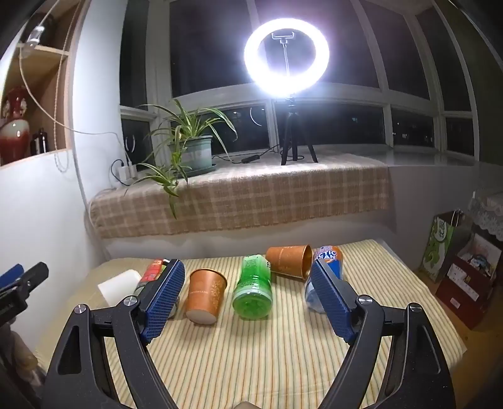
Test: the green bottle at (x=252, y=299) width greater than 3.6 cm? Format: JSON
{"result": true}
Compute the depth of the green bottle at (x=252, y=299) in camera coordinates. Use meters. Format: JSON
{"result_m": 0.271}
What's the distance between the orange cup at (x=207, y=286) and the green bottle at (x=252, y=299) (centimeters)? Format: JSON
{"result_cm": 7.9}
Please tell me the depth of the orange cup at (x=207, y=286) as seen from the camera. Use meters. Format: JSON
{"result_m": 0.298}
